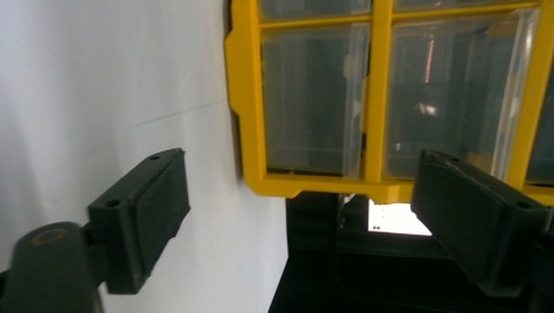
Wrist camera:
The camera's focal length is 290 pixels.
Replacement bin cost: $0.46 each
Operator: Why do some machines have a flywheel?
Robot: A flywheel stores rotational energy and helps keep the machine's speed steady.
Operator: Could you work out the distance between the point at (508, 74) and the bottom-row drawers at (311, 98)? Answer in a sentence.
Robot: The direct distance between the point at (508, 74) and the bottom-row drawers at (311, 98) works out to 13.0 centimetres.
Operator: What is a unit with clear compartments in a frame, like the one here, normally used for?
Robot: Storing small parts
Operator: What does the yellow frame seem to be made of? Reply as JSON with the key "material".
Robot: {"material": "plastic"}
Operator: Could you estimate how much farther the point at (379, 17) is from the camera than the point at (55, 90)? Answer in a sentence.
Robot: Relative to the point at (55, 90), the point at (379, 17) is further back by 9.4 centimetres.
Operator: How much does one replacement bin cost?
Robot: $0.46
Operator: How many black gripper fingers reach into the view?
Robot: Two
